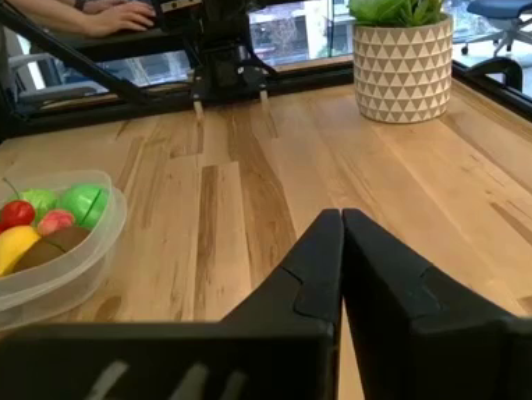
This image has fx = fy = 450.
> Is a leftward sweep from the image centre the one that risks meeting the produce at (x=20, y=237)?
yes
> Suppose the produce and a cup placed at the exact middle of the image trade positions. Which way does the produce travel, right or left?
right
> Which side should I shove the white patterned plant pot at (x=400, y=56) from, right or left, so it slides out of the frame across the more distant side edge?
right
